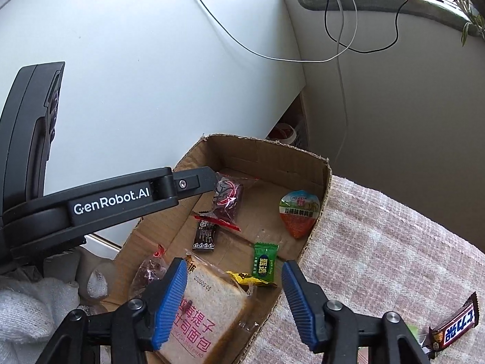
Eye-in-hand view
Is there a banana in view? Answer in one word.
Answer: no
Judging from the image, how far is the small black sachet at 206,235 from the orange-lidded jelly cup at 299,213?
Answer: Approximately 110 mm
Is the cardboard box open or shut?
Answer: open
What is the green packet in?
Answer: the cardboard box
